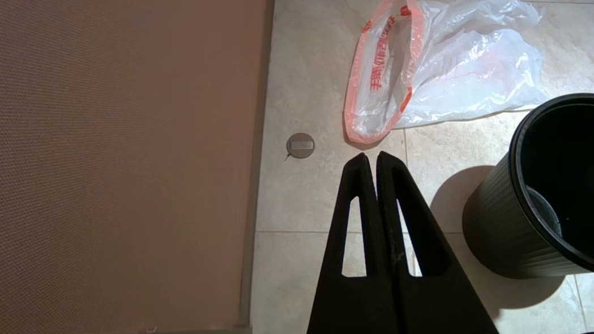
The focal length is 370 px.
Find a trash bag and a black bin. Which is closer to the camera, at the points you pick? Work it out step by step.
Trash bag: pixel (446, 64), depth ≈ 83.8 cm
Black bin: pixel (582, 206), depth ≈ 65.0 cm
Depths: 65.0 < 83.8
Closer: black bin
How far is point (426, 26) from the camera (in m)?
0.758
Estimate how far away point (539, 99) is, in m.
0.829
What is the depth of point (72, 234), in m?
0.251
